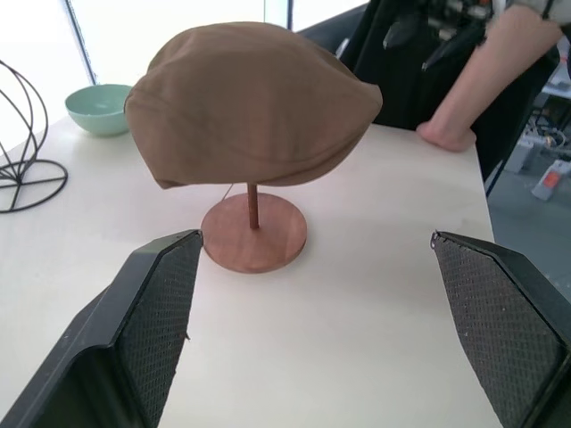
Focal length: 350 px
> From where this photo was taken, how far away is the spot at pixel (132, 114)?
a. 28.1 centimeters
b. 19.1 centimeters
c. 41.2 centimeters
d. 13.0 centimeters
a
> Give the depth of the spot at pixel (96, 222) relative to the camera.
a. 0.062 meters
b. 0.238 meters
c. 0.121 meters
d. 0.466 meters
d
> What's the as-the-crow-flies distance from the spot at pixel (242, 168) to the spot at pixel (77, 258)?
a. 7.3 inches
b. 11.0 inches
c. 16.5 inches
b
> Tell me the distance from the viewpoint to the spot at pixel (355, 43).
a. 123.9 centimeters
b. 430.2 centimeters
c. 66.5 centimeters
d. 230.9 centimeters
c
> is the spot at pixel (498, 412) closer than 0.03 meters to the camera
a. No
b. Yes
a
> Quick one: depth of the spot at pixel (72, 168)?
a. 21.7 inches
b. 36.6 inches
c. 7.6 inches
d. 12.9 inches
a
